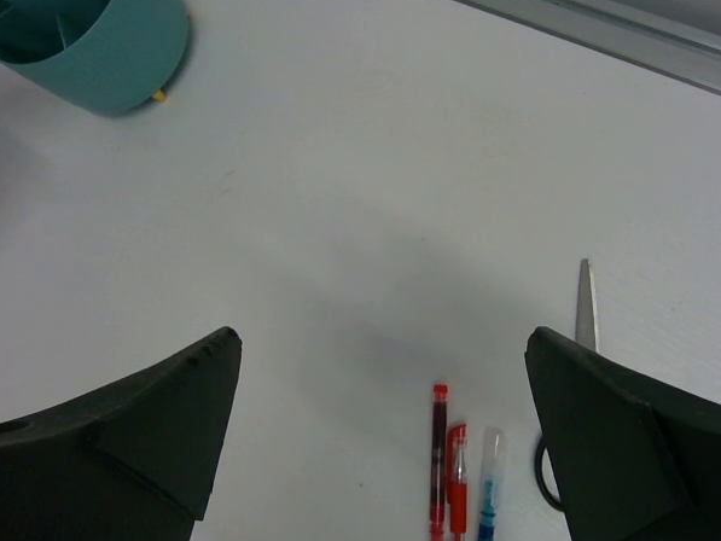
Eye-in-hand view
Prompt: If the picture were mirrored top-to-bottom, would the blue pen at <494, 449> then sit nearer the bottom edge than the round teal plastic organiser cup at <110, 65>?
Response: no

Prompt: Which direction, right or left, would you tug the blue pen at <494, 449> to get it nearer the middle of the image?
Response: left

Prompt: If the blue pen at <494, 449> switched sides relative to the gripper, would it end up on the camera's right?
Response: no

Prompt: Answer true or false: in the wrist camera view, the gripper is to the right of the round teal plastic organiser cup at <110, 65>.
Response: true

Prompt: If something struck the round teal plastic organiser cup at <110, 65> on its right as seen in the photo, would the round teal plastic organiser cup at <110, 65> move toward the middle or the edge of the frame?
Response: the edge

